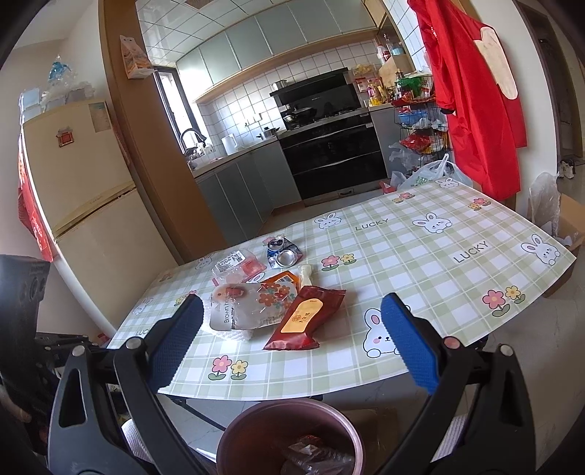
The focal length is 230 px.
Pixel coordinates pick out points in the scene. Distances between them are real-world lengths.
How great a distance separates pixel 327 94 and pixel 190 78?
1.660m

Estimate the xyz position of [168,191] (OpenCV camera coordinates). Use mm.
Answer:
(-616, -211, 979)

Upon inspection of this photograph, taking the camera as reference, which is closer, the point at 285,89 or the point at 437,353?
the point at 437,353

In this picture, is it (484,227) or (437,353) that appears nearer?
(437,353)

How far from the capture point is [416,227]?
0.489 meters

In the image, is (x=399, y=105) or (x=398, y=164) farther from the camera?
(x=398, y=164)

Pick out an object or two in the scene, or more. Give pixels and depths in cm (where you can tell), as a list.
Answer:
- red apron [472, 91]
- fridge [80, 183]
- pink clear tray [238, 265]
- dark red packet [307, 318]: 32.4 cm
- crushed can [283, 252]: 57.1 cm

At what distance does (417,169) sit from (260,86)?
2.061 metres

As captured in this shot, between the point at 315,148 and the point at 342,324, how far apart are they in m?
1.988

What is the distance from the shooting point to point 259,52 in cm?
181.5

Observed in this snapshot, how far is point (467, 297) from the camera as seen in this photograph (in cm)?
26.7

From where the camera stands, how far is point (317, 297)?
376 millimetres

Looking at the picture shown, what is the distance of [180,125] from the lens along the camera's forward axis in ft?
7.452

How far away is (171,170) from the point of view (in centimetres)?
100.9

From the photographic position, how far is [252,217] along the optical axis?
6.394ft

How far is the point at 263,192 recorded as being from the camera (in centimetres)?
227.3

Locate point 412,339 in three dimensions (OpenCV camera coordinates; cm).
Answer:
(5.0, 4.4, 7.7)

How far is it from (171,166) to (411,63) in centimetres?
189.5
